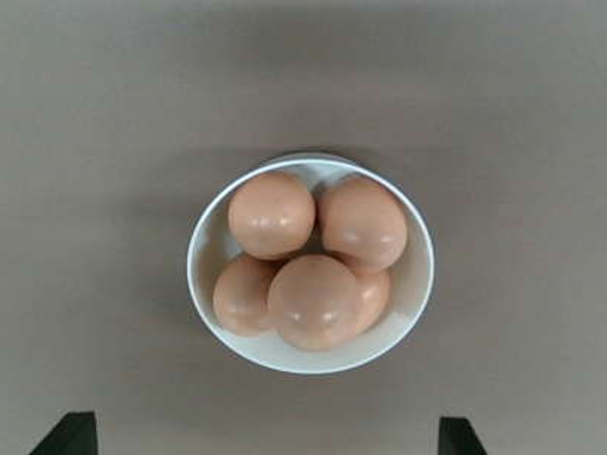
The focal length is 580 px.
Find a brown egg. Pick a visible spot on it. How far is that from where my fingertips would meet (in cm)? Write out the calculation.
Where the fingertips would meet: at (272, 428), depth ≈ 16.4 cm
Brown egg: at (272, 208), depth ≈ 25.7 cm
Ahead = object depth − fingertip depth = 25.7 − 16.4 = 9.3 cm
Right of the fingertips ≈ -0.6 cm
Down from the fingertips ≈ -6.4 cm
Straight-line distance = √(ahead² + right² + down²) = √(9.3² + (-0.6)² + (-6.4)²) = 11.3 cm
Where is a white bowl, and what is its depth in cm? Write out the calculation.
Position in the image: (212, 246)
Edge pixels: (204, 213), (418, 319)
Apparent size = √((418 − 204)² + (319 − 213)²) = 239 px
True size ≈ 11.8 cm
Distance from the camera = focal length × true size / apparent size = 580 × 11.8 / 239 = 28.6 cm
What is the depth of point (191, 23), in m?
0.27
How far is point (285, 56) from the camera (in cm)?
27.9
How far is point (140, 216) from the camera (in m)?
0.31
